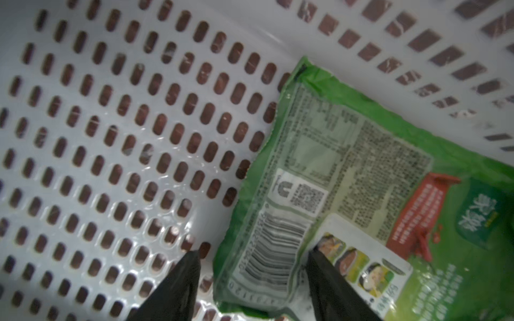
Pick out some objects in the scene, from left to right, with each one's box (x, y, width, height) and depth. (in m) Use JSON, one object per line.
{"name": "white plastic basket", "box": [0, 0, 514, 321], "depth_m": 0.090}
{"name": "green food package", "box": [213, 58, 301, 263], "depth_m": 0.095}

